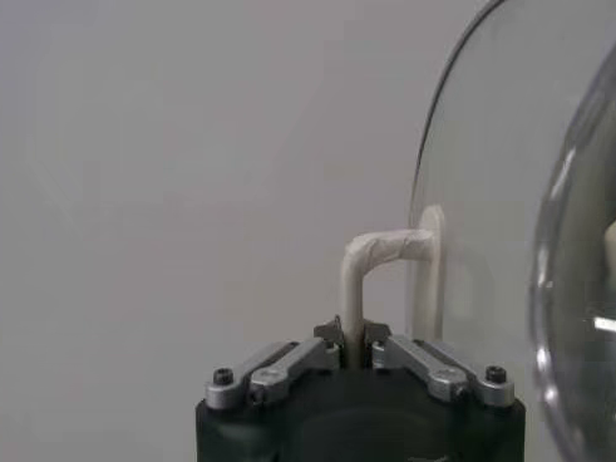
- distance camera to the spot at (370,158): 0.477 m
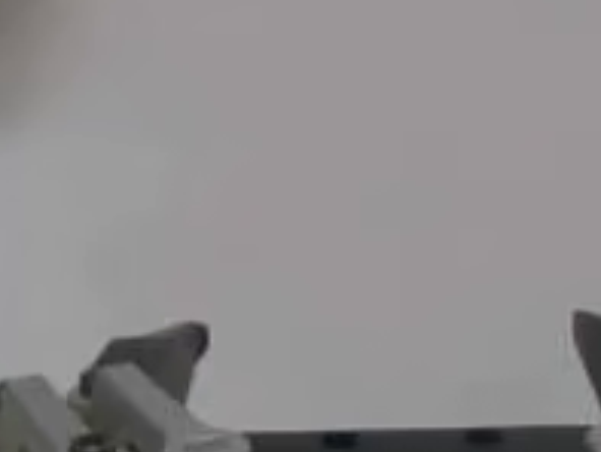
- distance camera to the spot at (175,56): 0.389 m
